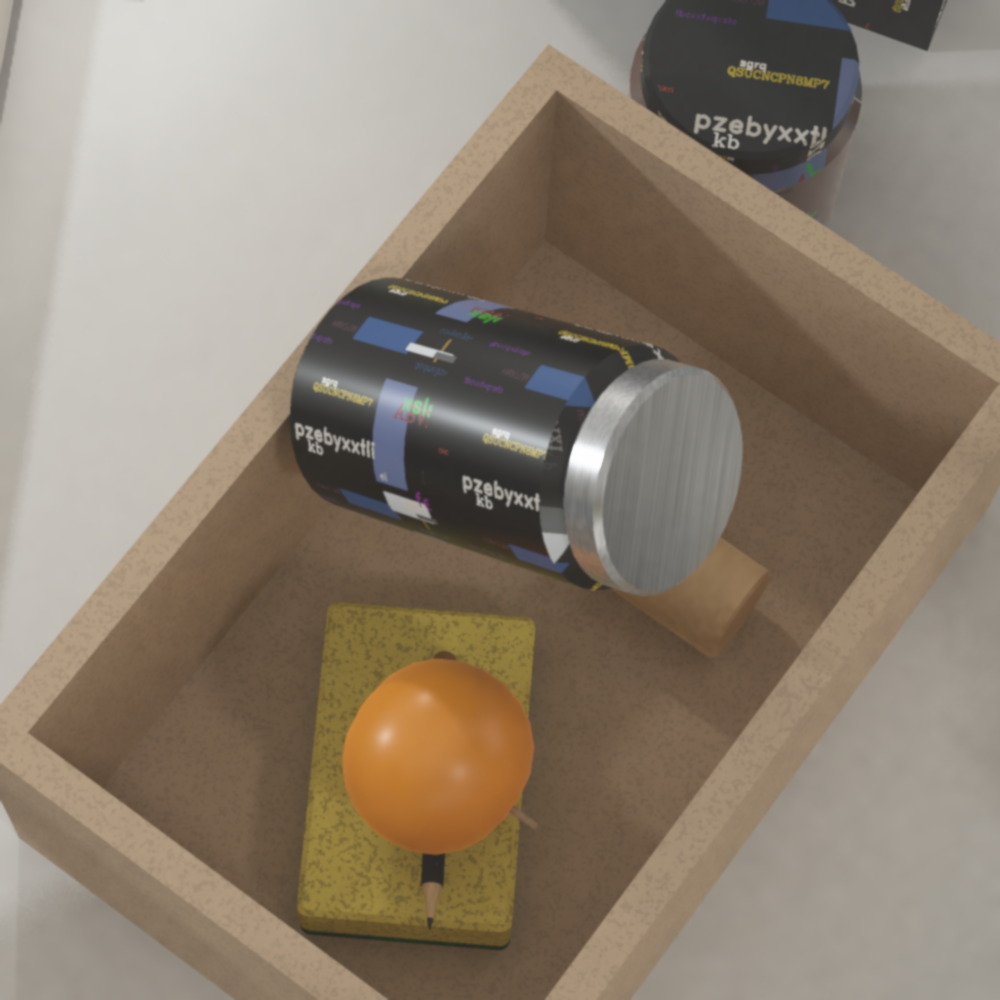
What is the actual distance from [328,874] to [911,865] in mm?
201

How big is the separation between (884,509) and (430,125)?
22.3cm

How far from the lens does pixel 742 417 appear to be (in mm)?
1125

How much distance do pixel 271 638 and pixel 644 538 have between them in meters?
0.21

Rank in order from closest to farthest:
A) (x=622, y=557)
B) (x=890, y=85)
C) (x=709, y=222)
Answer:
(x=622, y=557) < (x=709, y=222) < (x=890, y=85)

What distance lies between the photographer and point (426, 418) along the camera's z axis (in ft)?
3.10

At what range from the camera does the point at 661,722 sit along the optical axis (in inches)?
42.70

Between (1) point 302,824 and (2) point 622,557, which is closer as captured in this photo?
(2) point 622,557

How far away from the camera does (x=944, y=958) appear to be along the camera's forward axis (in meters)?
1.06

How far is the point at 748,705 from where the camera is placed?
108.7 cm

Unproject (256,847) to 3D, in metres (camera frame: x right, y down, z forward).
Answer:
(-0.083, 0.118, 1.066)

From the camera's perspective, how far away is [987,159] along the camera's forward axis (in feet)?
3.83

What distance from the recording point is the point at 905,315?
3.321 ft

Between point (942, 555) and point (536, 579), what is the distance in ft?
0.47

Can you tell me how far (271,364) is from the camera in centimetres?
113.2

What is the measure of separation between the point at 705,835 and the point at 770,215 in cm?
21.0

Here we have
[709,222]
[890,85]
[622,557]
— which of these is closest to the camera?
[622,557]

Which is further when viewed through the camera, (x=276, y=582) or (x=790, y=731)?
(x=276, y=582)

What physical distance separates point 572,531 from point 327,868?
178mm

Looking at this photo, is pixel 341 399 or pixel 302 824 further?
pixel 302 824

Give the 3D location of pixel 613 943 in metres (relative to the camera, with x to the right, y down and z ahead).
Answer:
(0.034, 0.133, 0.939)

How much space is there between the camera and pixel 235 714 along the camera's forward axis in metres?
1.08

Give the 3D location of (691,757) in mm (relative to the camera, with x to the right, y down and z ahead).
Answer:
(66, 89, 1080)
